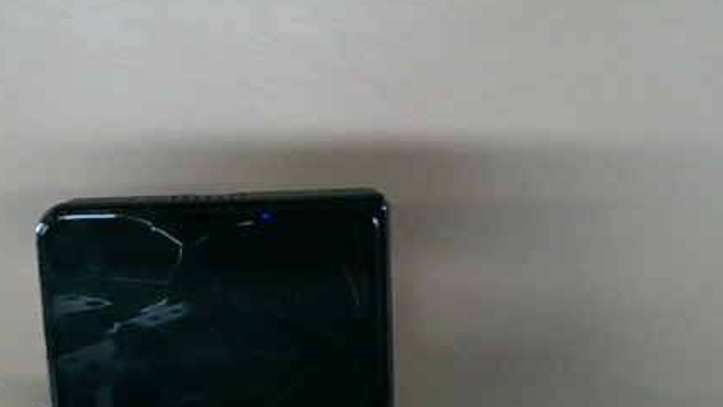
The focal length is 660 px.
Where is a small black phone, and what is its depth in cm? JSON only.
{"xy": [220, 326], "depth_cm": 13.0}
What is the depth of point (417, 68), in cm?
17.6
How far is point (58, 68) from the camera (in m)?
0.180
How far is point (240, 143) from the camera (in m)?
0.181
